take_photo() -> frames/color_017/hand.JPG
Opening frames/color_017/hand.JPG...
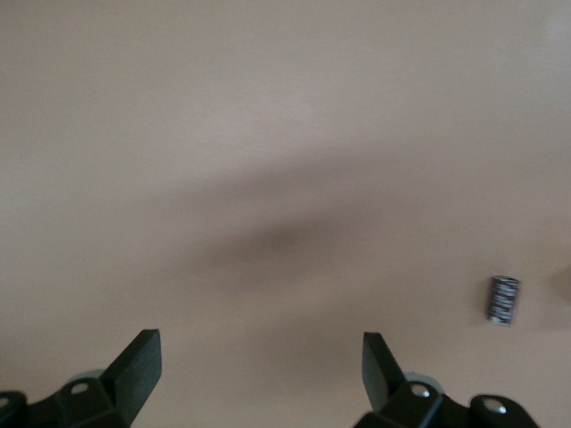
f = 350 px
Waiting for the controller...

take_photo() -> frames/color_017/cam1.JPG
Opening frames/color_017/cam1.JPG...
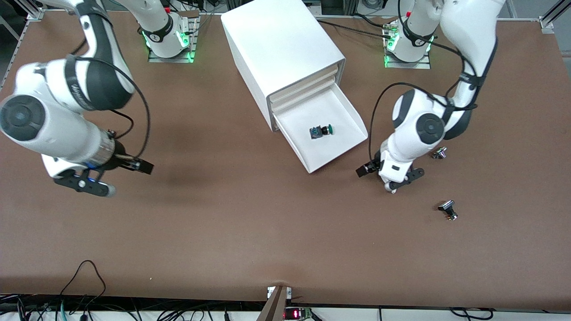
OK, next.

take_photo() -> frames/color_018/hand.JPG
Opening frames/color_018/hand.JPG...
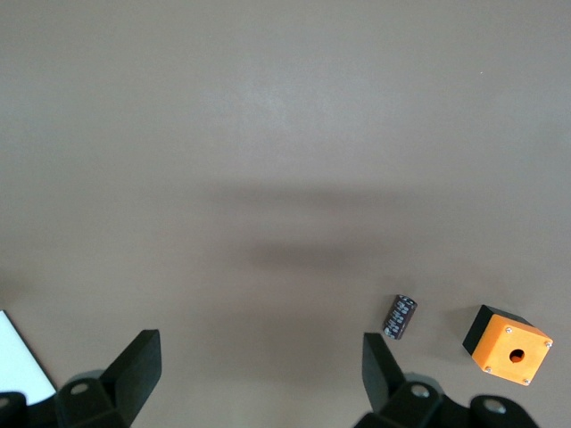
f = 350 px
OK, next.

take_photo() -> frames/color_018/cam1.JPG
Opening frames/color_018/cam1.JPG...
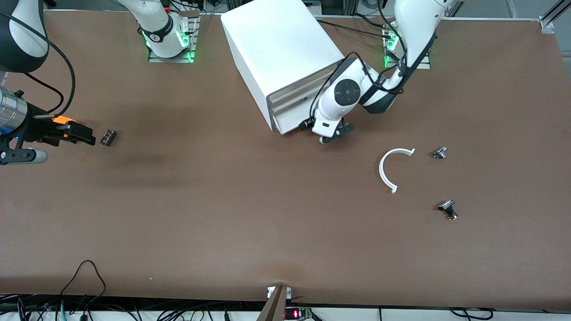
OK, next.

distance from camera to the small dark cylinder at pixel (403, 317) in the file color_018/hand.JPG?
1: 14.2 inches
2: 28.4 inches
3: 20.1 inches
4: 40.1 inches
3: 20.1 inches
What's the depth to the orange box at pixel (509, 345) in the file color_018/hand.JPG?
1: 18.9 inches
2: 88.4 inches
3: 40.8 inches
1: 18.9 inches
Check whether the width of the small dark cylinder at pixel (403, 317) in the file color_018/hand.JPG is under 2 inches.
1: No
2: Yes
2: Yes
